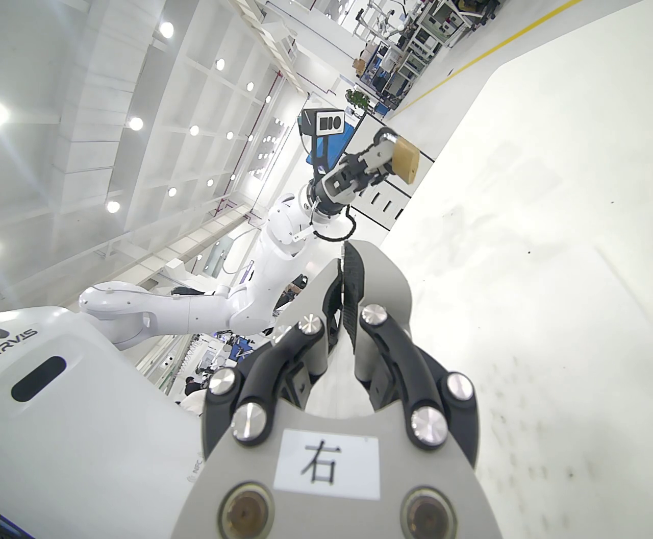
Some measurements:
(1) The spot at pixel column 270, row 170 farther than the spot at pixel column 166, row 54 by? Measure in metres. Answer in JSON.
Solution: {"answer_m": 3.06}
(2) I need the depth offset of the spot at pixel column 97, row 169 relative to the spot at pixel column 501, row 436, please. Measure in metres. Answer in JSON.
Solution: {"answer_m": 2.68}
(3) Camera distance of the spot at pixel column 196, row 92? Measure in metres. Answer in JSON.
Solution: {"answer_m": 3.73}
(4) What's the distance from my viewpoint to the spot at pixel column 89, row 481? Measure in metres. Answer in JSON.
Solution: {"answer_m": 0.23}
(5) What's the z-distance of the spot at pixel column 307, row 39 from the camera? Measure in metres. Answer in JSON.
Solution: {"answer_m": 4.65}
(6) The spot at pixel column 501, row 436 to the spot at pixel column 89, row 481, how far? Measure in metres. Answer in JSON.
Solution: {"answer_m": 0.43}
